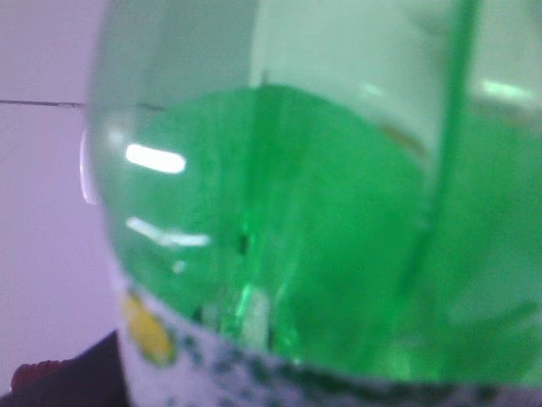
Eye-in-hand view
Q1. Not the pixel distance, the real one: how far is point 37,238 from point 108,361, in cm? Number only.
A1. 39.6

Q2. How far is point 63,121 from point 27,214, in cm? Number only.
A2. 9.9

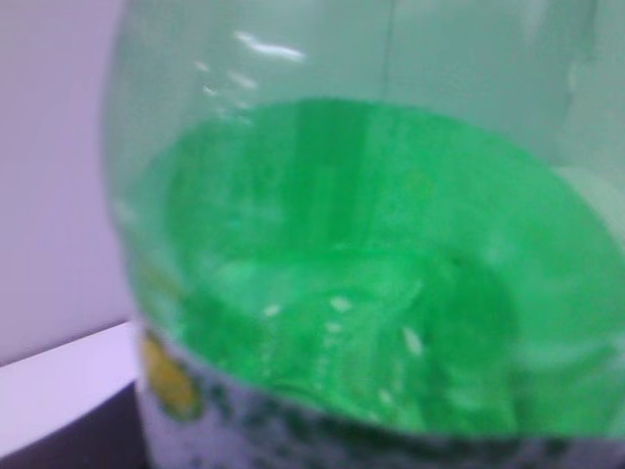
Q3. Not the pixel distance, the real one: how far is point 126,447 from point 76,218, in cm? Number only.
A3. 30.3

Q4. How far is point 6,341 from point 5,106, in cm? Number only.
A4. 15.6

